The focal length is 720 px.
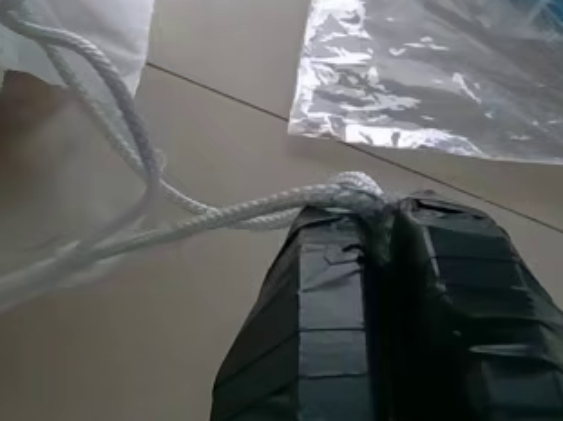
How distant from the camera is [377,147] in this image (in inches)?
9.48

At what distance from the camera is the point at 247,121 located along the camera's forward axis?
238 mm

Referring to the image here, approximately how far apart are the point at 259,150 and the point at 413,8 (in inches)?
4.14

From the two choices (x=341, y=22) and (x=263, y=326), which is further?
(x=341, y=22)

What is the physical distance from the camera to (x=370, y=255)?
81 mm

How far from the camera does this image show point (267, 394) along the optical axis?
2.47 inches

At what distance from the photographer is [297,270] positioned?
7.5 centimetres

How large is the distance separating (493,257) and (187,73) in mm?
191

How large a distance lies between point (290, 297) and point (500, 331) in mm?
20

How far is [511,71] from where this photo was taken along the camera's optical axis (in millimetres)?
272

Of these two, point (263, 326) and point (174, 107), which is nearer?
point (263, 326)

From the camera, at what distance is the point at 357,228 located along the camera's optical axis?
0.274 feet

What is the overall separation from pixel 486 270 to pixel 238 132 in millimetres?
167

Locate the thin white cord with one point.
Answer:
[118,134]

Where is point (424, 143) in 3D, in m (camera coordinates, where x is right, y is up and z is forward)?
(0.048, 0.023, 0.243)

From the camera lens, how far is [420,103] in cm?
25.7

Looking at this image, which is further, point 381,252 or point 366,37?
point 366,37

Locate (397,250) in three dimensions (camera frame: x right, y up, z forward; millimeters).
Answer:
(13, -4, 84)
